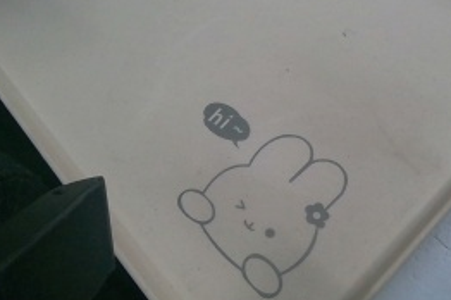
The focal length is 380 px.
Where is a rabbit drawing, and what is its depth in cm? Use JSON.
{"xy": [267, 211], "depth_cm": 18.2}
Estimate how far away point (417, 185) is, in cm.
18.0
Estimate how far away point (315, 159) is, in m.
0.19
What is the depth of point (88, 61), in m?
0.24
